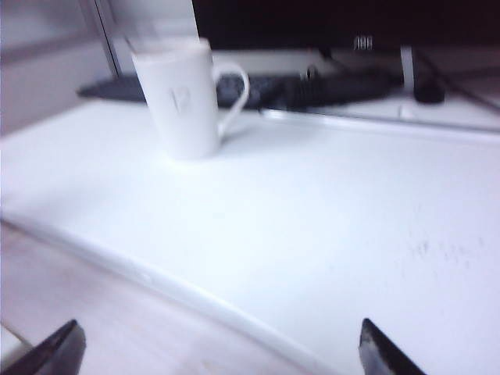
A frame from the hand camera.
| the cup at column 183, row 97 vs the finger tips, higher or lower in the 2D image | higher |
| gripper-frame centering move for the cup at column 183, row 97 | left by 7.2 centimeters, down by 3.5 centimeters |
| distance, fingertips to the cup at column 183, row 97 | 31.7 centimeters |
